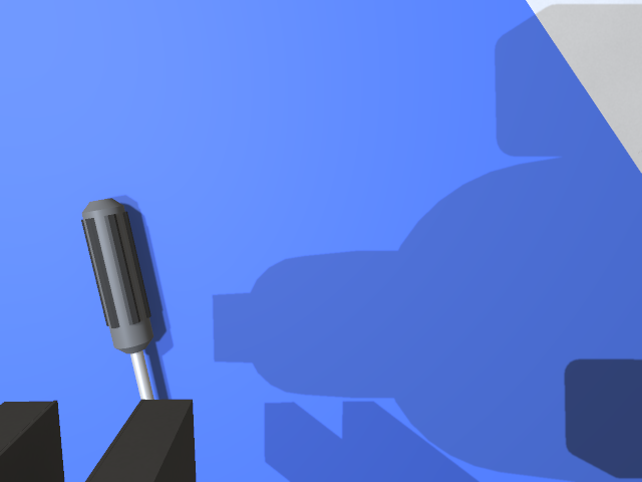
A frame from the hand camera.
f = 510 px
distance from the screwdriver @ [119, 283] to the spot at pixel [199, 315] (centimetres) ... 2.8
the screwdriver @ [119, 283] depth (from camera) (centimetres) ... 15.6
viewer distance to the spot at pixel [199, 315] (centimetres) ... 17.1
distance from camera to the spot at pixel [204, 34] (centimetres) ... 15.8
viewer distance to the spot at pixel [333, 406] (centimetres) ... 17.6
